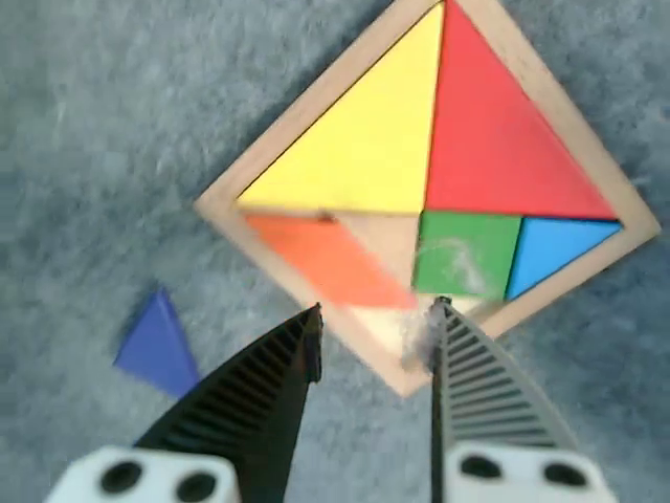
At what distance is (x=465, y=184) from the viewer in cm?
16.5

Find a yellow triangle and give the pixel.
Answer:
(365, 136)

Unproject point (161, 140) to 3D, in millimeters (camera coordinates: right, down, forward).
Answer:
(-64, -41, 175)

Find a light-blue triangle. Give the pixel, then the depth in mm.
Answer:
(556, 246), 173 mm

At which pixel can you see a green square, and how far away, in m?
(465, 252), 0.175 m

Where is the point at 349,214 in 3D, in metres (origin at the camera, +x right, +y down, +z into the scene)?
(0.006, -0.014, 0.173)

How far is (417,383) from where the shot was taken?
20.7 cm

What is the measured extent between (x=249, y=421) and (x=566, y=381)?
0.549ft

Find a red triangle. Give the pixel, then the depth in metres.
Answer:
(503, 136), 0.158 metres

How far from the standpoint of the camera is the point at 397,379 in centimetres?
20.4

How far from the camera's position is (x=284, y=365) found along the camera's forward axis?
0.11 meters

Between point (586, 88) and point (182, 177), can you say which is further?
point (182, 177)

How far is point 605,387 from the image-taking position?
20.7 cm

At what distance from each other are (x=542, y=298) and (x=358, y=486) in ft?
0.44

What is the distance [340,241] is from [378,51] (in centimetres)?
6.6

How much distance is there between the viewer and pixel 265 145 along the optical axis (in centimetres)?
16.5

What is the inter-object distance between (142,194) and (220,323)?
2.48 inches

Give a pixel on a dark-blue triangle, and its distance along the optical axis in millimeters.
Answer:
[158, 340], 202 millimeters

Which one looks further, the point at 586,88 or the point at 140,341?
the point at 140,341

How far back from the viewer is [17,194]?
0.19 metres

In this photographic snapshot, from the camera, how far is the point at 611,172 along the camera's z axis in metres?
0.16
